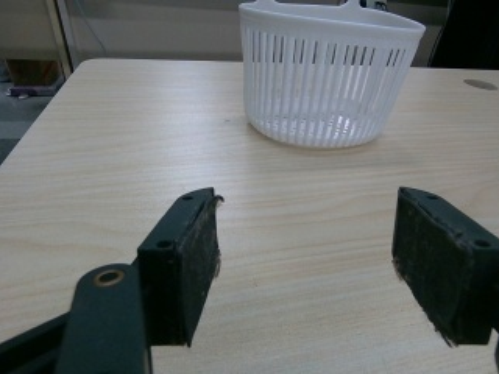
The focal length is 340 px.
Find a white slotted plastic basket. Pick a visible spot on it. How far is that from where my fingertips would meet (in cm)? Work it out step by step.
Where the fingertips would meet: pixel (307, 210), depth ≈ 11.4 cm
White slotted plastic basket: pixel (328, 55), depth ≈ 23.0 cm
Ahead = object depth − fingertip depth = 23.0 − 11.4 = 11.6 cm
Right of the fingertips ≈ 2.4 cm
Down from the fingertips ≈ -9.8 cm
Straight-line distance = √(ahead² + right² + down²) = √(11.6² + 2.4² + (-9.8)²) = 15.4 cm
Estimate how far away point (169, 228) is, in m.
0.08
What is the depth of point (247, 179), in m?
0.23
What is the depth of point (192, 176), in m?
0.23
